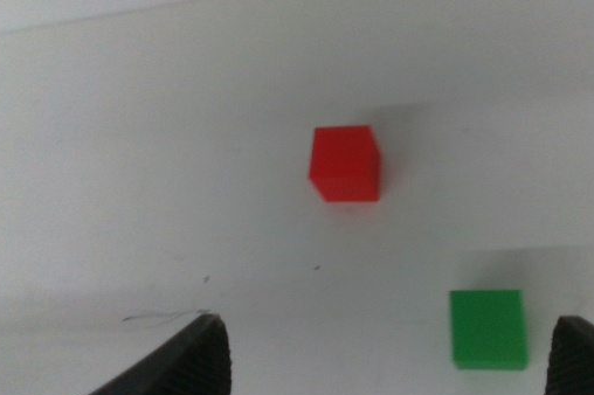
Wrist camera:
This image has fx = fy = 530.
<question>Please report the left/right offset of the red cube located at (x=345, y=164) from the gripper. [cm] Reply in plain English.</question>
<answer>1.9 cm left.</answer>
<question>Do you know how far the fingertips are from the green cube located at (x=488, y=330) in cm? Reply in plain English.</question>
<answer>About 25.1 cm straight-line.</answer>
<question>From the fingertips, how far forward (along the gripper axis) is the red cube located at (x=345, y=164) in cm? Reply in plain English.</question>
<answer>31.8 cm along the approach axis.</answer>
